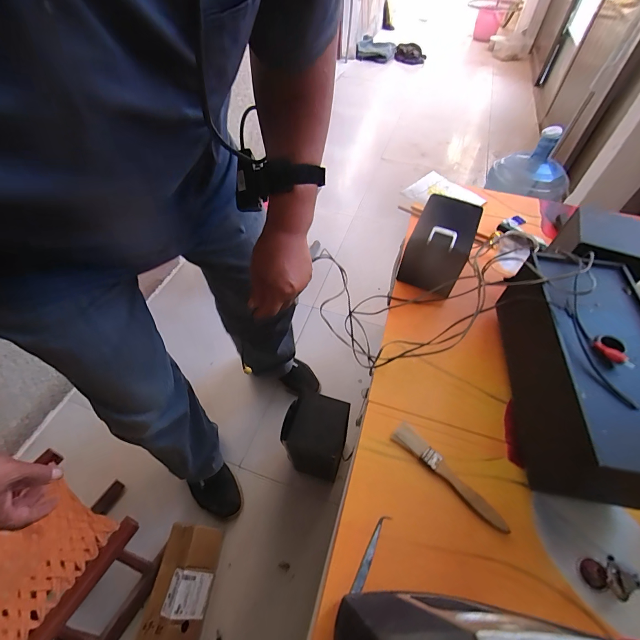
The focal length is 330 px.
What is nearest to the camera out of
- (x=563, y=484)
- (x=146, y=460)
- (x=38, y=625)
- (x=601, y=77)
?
(x=563, y=484)

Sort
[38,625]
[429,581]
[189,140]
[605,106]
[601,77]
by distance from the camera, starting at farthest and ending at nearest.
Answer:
[605,106], [601,77], [38,625], [429,581], [189,140]

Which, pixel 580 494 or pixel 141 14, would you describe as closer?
pixel 141 14

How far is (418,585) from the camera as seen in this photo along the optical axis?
33.5cm

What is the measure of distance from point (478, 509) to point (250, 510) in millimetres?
651

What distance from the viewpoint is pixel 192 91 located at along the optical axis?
21.8 cm

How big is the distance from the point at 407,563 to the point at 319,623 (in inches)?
4.07

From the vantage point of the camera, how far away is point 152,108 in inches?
8.22

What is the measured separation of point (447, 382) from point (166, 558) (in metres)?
0.715

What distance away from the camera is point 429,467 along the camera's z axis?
1.288 feet

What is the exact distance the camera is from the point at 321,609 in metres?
0.325

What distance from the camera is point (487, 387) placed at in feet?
1.504

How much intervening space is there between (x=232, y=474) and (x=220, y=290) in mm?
498

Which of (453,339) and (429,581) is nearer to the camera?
(429,581)

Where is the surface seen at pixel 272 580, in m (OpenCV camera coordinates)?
(-0.110, 0.599, 0.750)

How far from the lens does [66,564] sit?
0.534 meters

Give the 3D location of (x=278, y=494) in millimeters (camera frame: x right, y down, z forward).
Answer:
(-109, 458, 857)

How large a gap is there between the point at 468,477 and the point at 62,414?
40.40 inches

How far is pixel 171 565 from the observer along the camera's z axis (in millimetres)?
696

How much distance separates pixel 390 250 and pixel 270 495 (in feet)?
4.153

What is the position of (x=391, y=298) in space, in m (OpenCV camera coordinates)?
(0.124, -0.038, 0.563)

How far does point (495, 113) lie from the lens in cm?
229.3

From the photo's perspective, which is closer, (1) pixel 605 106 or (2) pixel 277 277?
(2) pixel 277 277
